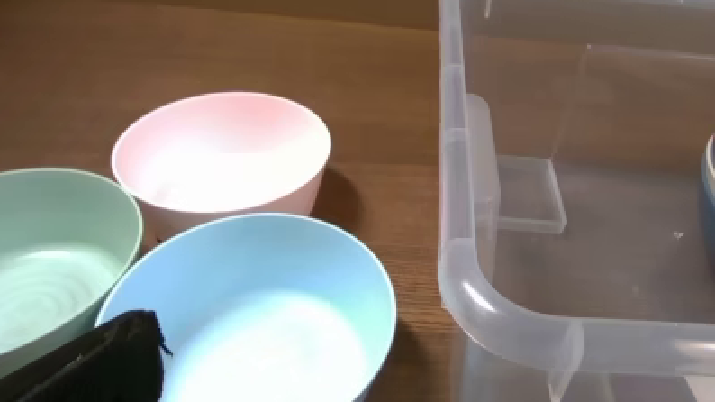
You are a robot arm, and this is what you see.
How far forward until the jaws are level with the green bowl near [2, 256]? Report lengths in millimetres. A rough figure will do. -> 168 millimetres
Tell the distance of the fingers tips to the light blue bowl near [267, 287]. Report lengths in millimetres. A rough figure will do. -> 226 millimetres
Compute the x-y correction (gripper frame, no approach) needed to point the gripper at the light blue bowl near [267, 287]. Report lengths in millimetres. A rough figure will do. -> left: 91 millimetres and down: 129 millimetres
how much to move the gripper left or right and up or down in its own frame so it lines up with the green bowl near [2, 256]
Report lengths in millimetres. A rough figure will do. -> left: 228 millimetres and down: 116 millimetres
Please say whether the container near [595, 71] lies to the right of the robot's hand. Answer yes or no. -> yes
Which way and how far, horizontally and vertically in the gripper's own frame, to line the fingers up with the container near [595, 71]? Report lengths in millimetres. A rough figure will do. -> right: 99 millimetres and down: 62 millimetres
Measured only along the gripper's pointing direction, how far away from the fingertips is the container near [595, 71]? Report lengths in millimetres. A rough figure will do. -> 298 millimetres
